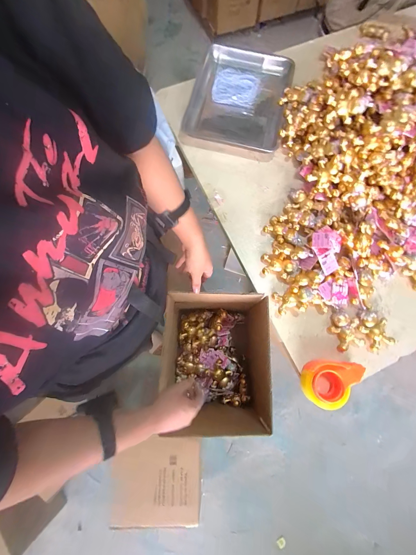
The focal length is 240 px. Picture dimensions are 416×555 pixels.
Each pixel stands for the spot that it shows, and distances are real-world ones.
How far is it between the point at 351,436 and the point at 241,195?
4.327 feet

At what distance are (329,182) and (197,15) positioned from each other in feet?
6.995

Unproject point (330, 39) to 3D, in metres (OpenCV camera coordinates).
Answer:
(0.487, -0.943, 0.954)

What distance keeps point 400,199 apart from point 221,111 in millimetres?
671

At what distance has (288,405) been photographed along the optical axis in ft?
4.300

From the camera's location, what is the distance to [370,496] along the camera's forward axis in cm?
111.7

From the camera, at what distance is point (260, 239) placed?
0.774m

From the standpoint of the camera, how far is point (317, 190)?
2.392 feet

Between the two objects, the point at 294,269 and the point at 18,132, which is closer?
the point at 18,132

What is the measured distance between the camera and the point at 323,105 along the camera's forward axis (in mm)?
747

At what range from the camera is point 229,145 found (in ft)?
2.730

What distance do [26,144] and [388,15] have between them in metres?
1.596

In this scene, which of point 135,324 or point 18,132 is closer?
point 18,132

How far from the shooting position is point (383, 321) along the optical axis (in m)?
0.691

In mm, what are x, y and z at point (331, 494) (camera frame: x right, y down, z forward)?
(573, 1008, 1117)

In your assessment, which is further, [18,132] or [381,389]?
[381,389]

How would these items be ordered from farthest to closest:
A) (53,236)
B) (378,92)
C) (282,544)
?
(282,544)
(378,92)
(53,236)

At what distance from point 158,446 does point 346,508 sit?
0.909 m

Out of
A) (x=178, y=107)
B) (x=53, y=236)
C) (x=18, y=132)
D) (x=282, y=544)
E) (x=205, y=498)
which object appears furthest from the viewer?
(x=205, y=498)

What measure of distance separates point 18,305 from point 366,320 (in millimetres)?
791

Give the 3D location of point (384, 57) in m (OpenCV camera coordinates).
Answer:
(0.476, -0.593, 0.649)

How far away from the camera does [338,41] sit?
3.076 ft

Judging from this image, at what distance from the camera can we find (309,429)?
1248 mm
